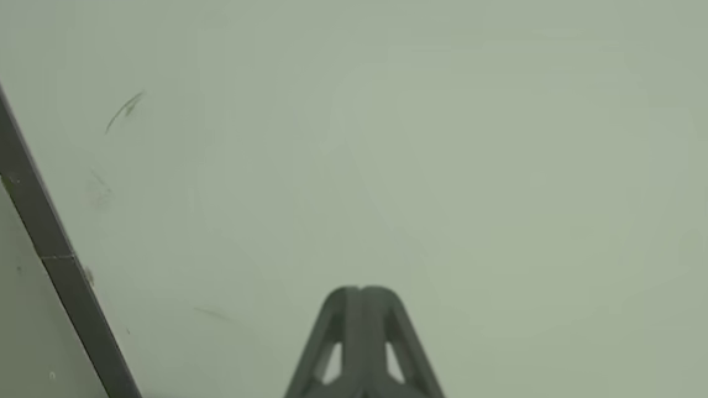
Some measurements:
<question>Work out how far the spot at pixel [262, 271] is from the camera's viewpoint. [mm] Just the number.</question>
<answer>681</answer>
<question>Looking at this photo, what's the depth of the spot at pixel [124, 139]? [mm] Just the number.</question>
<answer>634</answer>
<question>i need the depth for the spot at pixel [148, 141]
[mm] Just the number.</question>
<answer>631</answer>
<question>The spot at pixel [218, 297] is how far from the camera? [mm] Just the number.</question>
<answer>706</answer>
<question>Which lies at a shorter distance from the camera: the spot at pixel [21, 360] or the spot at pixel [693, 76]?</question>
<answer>spot at pixel [693, 76]</answer>
